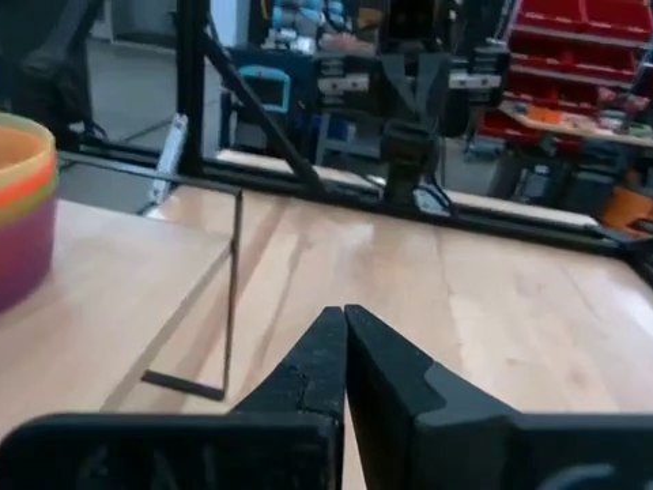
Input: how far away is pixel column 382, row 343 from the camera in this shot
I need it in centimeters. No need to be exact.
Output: Approximately 8 cm.
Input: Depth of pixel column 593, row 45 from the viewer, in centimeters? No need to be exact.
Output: Approximately 404 cm.
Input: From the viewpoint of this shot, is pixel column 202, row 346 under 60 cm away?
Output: Yes.
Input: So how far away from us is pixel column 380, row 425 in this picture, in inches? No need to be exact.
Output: Approximately 3 in.
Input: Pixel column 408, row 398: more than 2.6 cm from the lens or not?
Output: Yes.
